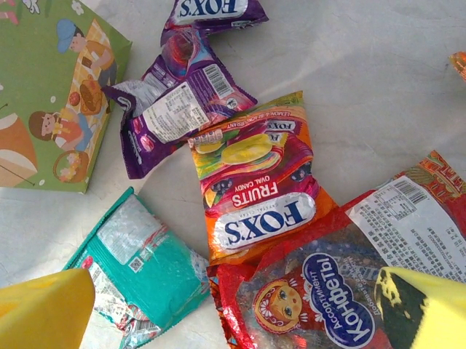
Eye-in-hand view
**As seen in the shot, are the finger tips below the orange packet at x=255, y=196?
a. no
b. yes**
b.

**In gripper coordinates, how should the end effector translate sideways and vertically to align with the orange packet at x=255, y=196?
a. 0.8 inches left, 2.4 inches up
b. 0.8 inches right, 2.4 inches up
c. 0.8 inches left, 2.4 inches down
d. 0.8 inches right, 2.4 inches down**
d.

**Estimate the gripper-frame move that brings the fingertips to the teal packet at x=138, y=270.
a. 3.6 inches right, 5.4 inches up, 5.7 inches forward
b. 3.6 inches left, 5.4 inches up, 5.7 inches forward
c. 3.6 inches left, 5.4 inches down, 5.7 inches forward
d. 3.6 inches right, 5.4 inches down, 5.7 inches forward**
c.

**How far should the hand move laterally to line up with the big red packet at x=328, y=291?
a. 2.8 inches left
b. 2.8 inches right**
b.

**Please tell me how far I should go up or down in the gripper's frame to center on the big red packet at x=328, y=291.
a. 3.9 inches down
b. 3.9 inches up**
a.

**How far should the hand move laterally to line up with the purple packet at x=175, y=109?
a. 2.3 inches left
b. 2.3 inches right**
a.

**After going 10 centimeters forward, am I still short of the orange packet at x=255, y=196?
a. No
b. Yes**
b.

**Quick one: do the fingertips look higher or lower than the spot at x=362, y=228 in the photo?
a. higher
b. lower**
b.

